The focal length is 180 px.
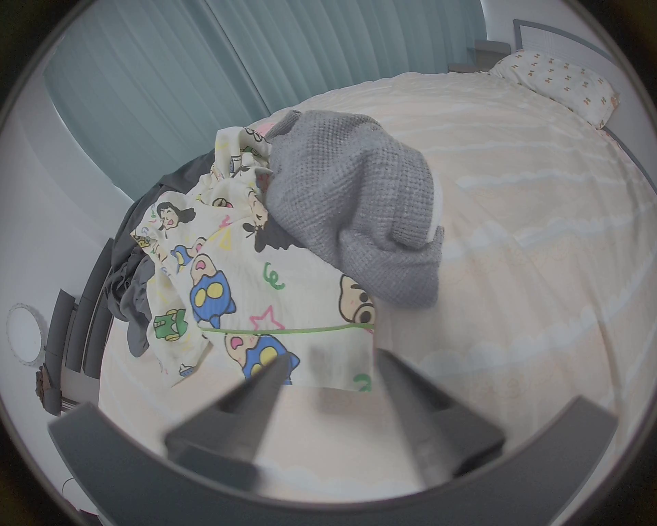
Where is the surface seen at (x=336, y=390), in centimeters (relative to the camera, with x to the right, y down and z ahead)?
(0.5, 7.5, 9.1)

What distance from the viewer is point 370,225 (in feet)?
0.29

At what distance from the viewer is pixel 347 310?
106mm

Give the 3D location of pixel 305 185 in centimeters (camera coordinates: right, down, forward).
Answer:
(-1.2, -4.2, 9.0)

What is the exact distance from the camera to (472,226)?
0.353 ft

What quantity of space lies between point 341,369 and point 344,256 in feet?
0.22

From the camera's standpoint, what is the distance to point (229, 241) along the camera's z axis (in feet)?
0.39

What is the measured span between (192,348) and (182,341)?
0.071ft

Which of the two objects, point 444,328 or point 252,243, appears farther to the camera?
point 252,243

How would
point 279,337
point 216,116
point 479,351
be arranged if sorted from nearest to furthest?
point 479,351 < point 279,337 < point 216,116

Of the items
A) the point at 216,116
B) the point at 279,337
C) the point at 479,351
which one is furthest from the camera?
the point at 216,116

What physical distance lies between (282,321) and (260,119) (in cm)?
133.9

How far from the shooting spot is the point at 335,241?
10.1 cm

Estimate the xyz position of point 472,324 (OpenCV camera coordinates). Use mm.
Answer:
(85, 36, 83)

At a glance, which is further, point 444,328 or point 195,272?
point 195,272

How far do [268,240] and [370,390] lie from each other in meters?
0.11

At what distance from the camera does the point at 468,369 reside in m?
0.07

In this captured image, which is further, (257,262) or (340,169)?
(257,262)

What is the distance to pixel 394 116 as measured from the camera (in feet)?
0.84

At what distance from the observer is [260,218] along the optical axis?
106 mm

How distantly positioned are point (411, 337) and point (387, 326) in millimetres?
16

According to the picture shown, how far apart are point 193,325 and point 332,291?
149mm

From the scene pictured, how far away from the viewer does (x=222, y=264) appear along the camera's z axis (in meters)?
0.12
